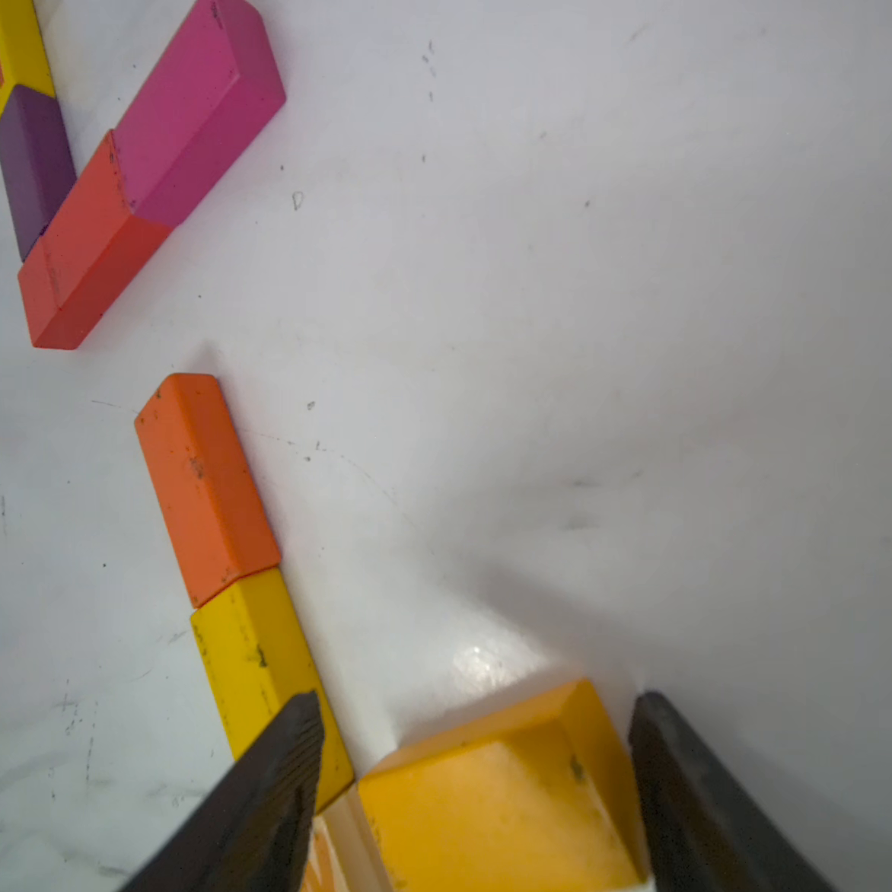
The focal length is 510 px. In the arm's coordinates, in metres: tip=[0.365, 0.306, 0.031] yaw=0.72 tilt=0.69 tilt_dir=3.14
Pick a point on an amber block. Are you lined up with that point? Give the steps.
Amber block: at (501, 800)
Where the gripper would land if it went straight down: (493, 712)
Gap right in the picture: about 0.004 m
Gap up in the picture: about -0.013 m
Picture right, in the arm's axes = (cos(yaw), sin(yaw)) = (cos(0.72), sin(0.72)) = (0.752, 0.659)
Picture up, in the arm's axes = (-sin(yaw), cos(yaw)) = (-0.659, 0.752)
Move = gap right * picture right + gap up * picture up = 0.004 * (0.752, 0.659) + (-0.013) * (-0.659, 0.752) = (0.012, -0.007) m
New position = tip + move = (0.365, 0.306) + (0.012, -0.007) = (0.377, 0.299) m
Distance to move = sqrt(0.012^2 + (-0.007)^2) = 0.014 m
Lined up (within 0.02 m)? 0.014 < 0.02, so yes
